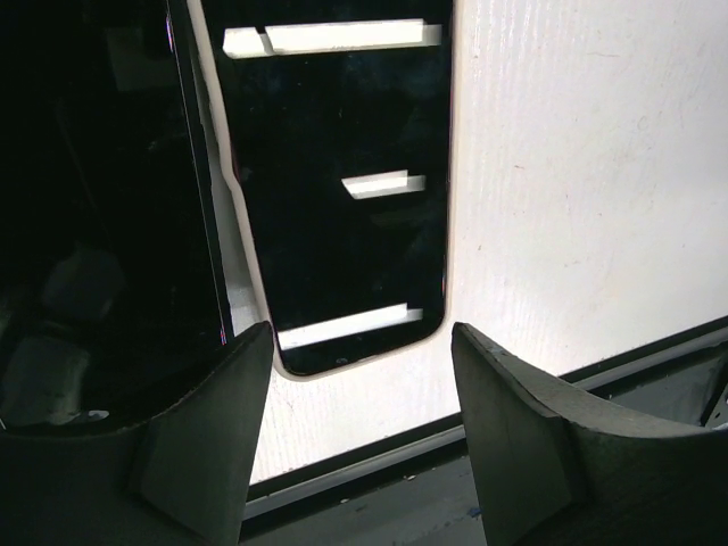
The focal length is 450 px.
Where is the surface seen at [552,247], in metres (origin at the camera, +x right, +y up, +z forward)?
(0.086, 0.015, 0.207)

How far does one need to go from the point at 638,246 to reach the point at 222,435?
0.23m

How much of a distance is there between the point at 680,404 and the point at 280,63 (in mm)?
385

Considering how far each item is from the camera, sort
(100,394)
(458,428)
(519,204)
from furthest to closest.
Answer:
1. (458,428)
2. (519,204)
3. (100,394)

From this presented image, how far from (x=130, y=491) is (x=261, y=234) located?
0.09 metres

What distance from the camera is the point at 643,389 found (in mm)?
310

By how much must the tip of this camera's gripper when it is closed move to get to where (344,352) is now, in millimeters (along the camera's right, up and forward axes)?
(-7, -11, 28)

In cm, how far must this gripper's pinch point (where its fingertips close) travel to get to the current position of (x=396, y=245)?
3.4

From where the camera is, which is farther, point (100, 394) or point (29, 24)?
point (100, 394)

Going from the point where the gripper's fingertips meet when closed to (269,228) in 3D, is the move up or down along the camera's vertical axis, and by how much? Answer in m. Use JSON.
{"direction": "up", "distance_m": 0.033}

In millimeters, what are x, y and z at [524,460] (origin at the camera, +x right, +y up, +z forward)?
(29, -33, 82)

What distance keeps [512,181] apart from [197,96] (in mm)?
121

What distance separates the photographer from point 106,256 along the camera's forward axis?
0.403 ft

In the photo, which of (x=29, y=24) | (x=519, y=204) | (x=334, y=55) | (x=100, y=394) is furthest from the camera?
(x=519, y=204)

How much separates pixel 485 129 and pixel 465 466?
19.9cm

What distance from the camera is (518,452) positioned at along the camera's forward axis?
86mm

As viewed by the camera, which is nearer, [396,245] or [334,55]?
[334,55]

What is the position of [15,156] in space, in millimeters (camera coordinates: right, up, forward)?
(-83, 29, 104)

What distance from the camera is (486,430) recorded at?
10.7 centimetres

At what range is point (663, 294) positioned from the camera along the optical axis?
26.4 cm

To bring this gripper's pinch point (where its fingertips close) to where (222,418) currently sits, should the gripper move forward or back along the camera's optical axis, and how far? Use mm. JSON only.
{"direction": "back", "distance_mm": 52}

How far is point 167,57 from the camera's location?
10.6 cm

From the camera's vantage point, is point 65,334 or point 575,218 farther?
point 575,218

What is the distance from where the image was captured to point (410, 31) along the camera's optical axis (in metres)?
0.13

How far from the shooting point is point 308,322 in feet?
0.54

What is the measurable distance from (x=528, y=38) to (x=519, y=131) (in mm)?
32

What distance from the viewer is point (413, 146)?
0.474 ft
